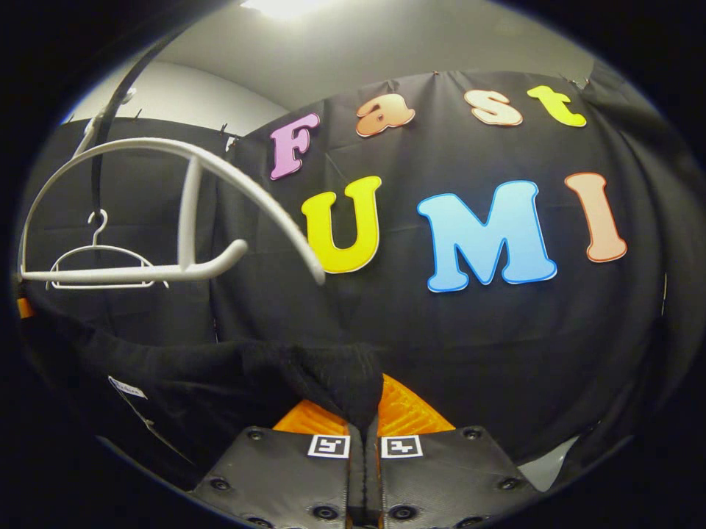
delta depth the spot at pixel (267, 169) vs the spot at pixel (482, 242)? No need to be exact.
399 mm
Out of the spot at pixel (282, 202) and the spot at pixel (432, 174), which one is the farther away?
the spot at pixel (282, 202)
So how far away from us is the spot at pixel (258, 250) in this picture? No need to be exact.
850 mm
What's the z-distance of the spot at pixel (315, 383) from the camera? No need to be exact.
107 mm
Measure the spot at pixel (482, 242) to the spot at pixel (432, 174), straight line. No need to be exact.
256 mm
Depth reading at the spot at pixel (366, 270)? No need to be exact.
662 mm
